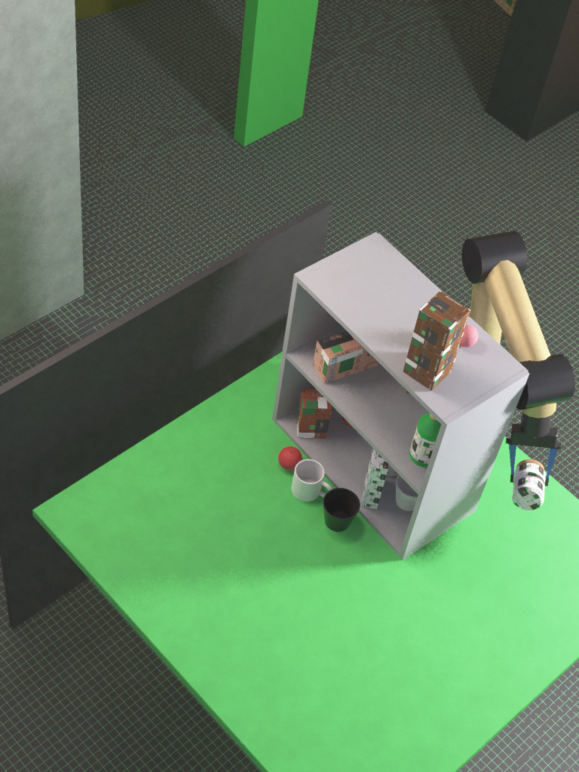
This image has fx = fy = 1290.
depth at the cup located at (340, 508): 315 centimetres
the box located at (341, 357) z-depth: 299 centimetres
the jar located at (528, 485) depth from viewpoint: 299 centimetres
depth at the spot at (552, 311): 476 centimetres
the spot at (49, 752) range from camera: 353 centimetres
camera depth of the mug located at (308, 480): 320 centimetres
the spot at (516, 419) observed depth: 442 centimetres
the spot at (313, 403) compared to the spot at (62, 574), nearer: the spot at (313, 403)
